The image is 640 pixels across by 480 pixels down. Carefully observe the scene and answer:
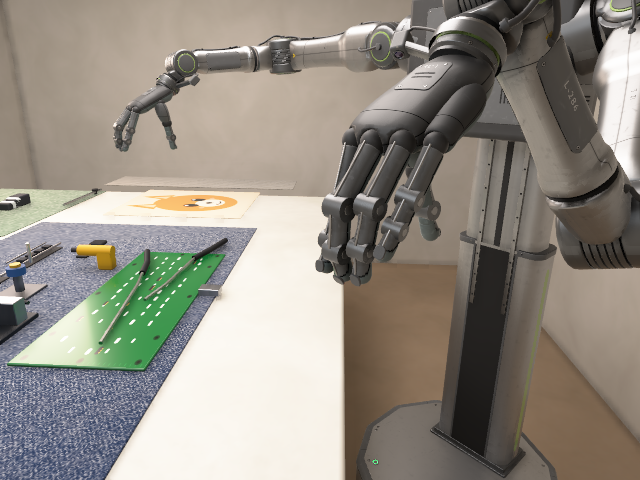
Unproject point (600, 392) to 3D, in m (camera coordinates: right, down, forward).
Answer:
(1.286, 0.699, 2.074)

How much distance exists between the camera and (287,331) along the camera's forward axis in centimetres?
113.2

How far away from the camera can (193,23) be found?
3127 mm

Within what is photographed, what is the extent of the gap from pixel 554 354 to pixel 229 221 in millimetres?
1824

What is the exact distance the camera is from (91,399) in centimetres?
86.7

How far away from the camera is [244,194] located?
2552mm

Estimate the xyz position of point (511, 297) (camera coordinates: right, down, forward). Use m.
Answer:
(0.500, 0.150, 1.181)

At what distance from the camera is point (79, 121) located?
3.38 metres

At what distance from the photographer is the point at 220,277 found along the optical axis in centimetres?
143.1

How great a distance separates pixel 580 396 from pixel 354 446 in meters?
1.10

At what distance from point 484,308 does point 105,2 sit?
324.3 cm

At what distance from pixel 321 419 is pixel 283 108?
2.77 m

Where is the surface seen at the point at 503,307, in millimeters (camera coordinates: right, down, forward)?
(487, 179, 1200)

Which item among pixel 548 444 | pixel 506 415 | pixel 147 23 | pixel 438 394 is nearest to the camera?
pixel 506 415

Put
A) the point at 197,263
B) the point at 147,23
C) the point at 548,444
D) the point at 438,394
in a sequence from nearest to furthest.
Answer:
the point at 197,263 < the point at 548,444 < the point at 438,394 < the point at 147,23

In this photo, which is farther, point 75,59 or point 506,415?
point 75,59

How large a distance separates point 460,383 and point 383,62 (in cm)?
94.1

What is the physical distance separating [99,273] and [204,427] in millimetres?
841

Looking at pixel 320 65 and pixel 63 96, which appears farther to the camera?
pixel 63 96

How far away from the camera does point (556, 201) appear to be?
1.619 feet

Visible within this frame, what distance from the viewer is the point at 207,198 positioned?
2447 millimetres

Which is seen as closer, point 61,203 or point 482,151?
point 482,151

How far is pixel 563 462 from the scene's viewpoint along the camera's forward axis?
5.571 feet
